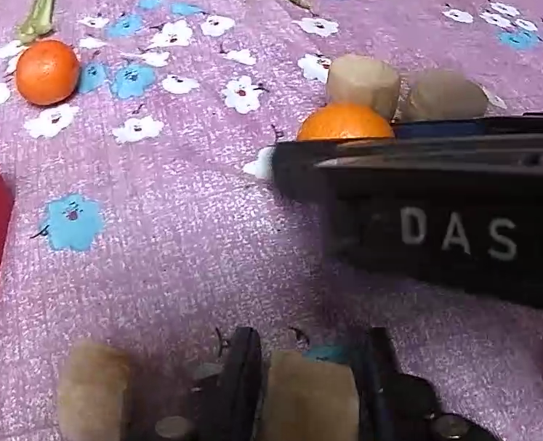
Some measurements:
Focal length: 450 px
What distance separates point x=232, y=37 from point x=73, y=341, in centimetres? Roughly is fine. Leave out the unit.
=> 17
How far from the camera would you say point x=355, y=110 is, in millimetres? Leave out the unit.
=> 149
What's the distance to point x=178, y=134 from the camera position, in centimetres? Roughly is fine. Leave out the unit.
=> 18
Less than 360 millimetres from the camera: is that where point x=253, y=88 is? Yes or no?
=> yes
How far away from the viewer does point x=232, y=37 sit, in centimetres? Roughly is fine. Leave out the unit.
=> 23
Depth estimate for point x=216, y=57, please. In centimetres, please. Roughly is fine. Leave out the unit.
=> 22
